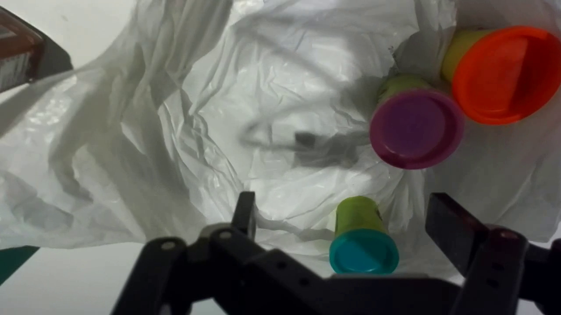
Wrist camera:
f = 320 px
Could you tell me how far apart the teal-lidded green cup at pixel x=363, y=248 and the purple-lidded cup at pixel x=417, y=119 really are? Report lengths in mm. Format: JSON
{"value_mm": 101}
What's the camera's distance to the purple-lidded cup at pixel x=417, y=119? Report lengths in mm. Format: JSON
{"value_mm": 185}
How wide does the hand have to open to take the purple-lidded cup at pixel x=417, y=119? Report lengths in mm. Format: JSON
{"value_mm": 50}
